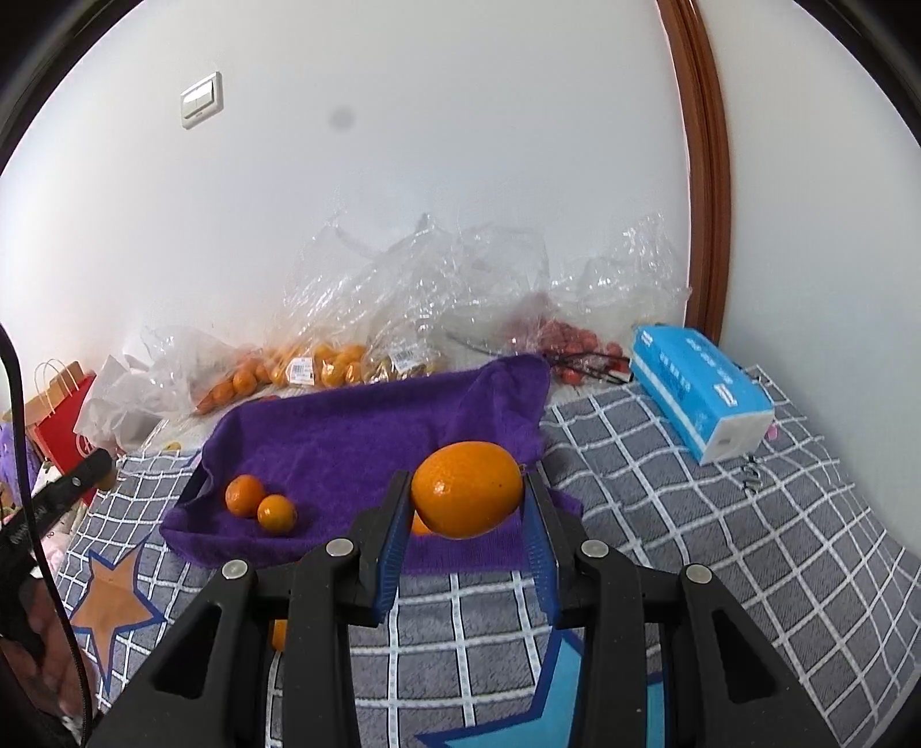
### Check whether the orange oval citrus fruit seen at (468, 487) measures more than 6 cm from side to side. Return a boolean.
False

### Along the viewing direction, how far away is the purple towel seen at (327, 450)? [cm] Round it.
35 cm

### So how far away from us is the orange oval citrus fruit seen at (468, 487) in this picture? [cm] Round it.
10 cm

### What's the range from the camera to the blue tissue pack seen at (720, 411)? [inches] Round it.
9 in

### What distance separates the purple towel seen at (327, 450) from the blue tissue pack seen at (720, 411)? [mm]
373 mm

